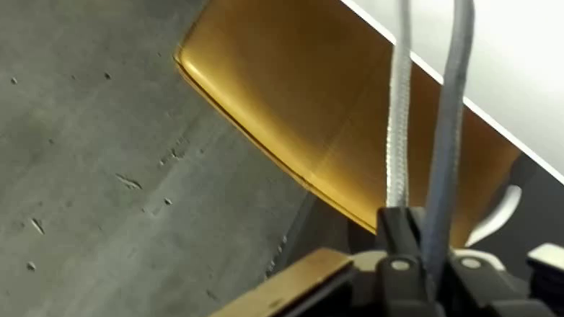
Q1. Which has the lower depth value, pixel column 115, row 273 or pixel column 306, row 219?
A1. Pixel column 115, row 273.

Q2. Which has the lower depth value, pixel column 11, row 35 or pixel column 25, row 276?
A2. Pixel column 25, row 276.

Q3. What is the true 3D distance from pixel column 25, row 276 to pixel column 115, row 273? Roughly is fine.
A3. 7 centimetres.

